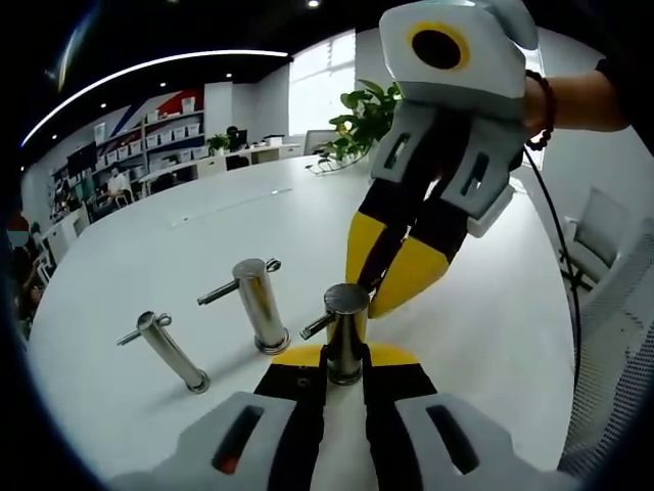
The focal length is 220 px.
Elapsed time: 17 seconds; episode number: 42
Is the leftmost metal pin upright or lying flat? It is standing upright on the table.
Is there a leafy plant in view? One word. Yes
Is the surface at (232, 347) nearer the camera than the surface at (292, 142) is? yes
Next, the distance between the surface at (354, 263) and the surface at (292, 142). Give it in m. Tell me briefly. About 4.468 m.
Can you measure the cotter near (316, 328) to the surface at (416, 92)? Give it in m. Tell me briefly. Somewhere around 0.138 m.
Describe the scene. Three metal pins with smaller pins through their tops stand on a white table, and the gripper at the bottom is around one of them. A second gripper with yellow tips reaches in from the upper right, with a person's arm beside it. Behind the table is an office with shelves, desks, a window and green plants.
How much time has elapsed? 17 seconds have elapsed.
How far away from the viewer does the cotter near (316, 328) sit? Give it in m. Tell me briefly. 0.089 m, roughly.
